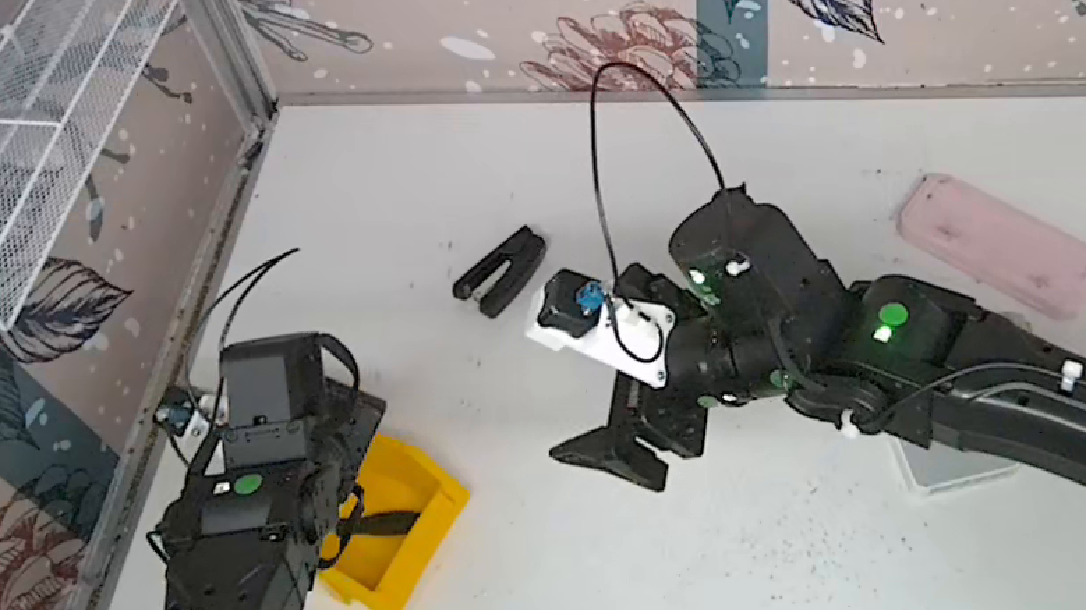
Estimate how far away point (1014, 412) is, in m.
0.500
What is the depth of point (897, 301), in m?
0.556
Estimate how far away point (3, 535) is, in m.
0.827
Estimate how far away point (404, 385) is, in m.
0.985
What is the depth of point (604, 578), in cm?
85.3
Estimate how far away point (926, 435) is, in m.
0.531
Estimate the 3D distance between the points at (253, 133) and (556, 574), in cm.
71.0
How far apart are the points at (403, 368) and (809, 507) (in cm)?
41.3
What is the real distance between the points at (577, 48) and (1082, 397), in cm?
84.5
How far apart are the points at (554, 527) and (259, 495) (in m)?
0.340
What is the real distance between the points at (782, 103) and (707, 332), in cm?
69.8
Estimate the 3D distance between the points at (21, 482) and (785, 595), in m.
0.653
